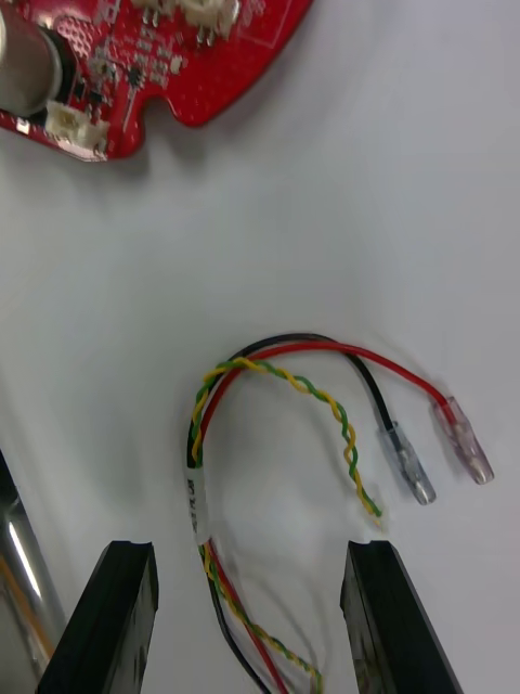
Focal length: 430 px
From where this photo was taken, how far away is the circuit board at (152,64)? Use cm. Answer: approximately 7.8 centimeters
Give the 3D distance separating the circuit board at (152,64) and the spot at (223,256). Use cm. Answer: approximately 4.0 centimeters
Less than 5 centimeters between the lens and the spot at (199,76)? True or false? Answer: false
